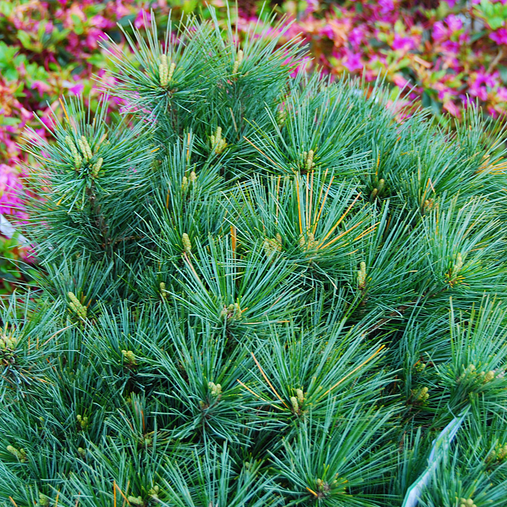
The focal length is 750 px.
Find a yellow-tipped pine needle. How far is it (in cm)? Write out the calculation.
Pixel: (353, 371)
Edge pixels: (319, 399), (385, 345)
Size in the image = sqrt((385 - 319)**2 + (399 - 345)**2) = 85 px
Real size ~ 7.5 cm
Distance = focal length * real size / size in the image = 750 * 7.5 / 85 = 66.2 cm
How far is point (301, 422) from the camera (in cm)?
64.2
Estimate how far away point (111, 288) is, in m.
0.806
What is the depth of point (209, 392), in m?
0.644
